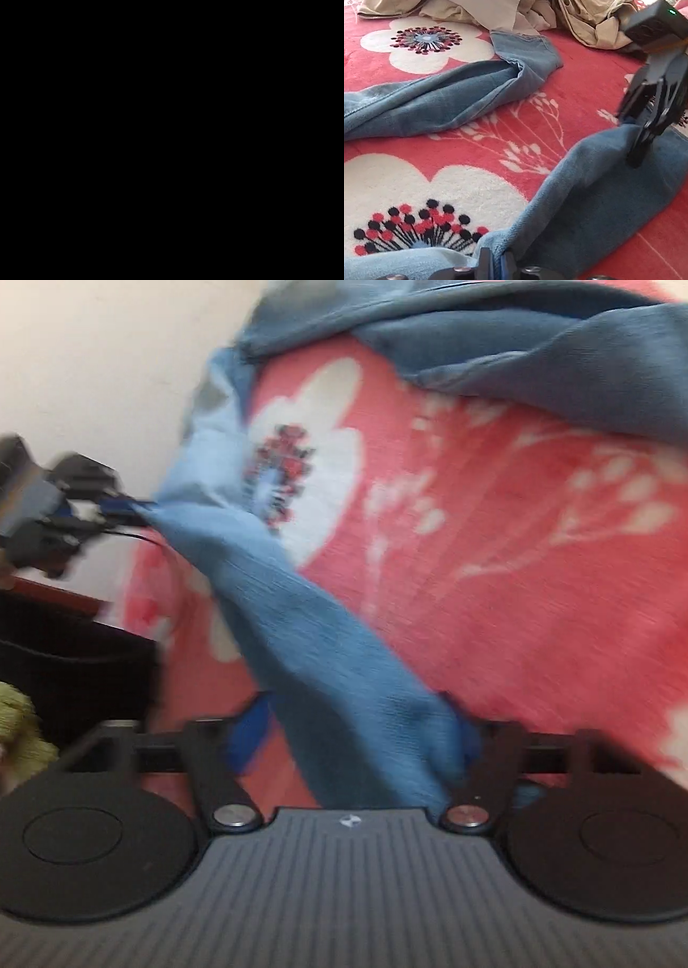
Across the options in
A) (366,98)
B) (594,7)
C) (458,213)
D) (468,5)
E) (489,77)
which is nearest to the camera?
(458,213)

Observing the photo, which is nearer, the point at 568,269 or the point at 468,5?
the point at 568,269

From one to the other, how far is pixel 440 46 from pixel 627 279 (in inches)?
17.76

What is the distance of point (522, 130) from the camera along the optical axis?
37.9 cm

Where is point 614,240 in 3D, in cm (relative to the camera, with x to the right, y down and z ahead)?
(9.7, 9.5, 27.8)

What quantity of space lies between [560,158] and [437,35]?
1.150ft

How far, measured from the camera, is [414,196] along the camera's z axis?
270 millimetres

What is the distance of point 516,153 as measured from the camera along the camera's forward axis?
34.5cm

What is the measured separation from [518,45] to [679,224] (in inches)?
15.91

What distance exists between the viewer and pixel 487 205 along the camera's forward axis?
28.2 cm

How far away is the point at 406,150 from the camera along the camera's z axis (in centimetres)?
31.0

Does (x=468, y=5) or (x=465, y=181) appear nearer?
(x=465, y=181)

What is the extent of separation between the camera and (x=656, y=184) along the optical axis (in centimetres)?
35.1

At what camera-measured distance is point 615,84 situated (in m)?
0.568

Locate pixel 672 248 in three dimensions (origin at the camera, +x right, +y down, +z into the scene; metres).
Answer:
(0.181, 0.117, 0.302)

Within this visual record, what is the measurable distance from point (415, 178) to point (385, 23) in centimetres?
42.0

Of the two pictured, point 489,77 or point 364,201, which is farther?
point 489,77

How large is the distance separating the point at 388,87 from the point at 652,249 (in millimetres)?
351

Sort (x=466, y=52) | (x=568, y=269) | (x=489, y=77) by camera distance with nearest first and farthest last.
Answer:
(x=568, y=269) → (x=489, y=77) → (x=466, y=52)

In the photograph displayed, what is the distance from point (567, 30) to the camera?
0.739m

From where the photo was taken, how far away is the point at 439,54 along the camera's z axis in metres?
0.485

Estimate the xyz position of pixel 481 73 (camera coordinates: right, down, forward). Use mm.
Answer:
(-46, -92, 418)

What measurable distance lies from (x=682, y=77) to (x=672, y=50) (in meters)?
0.059
